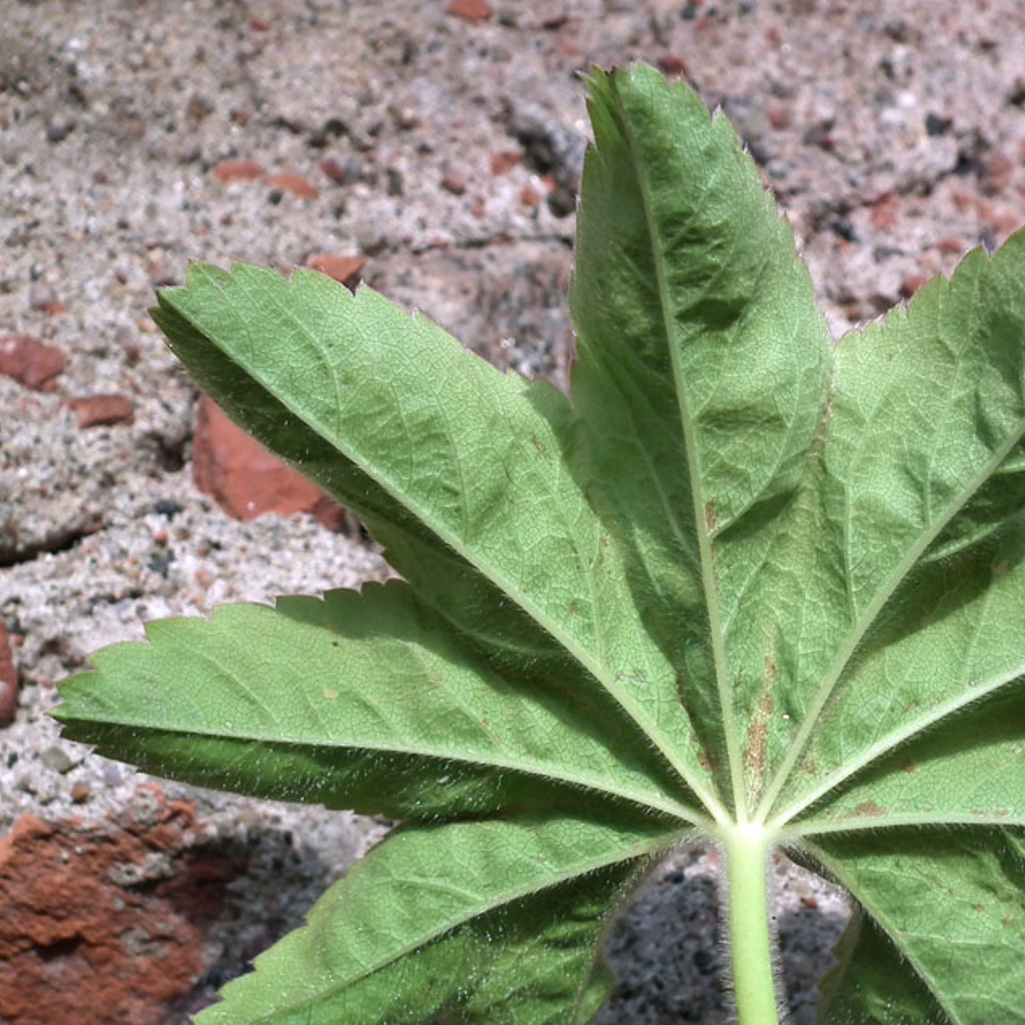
* **the leaf midrib at (691, 473) length (meters):** 0.053
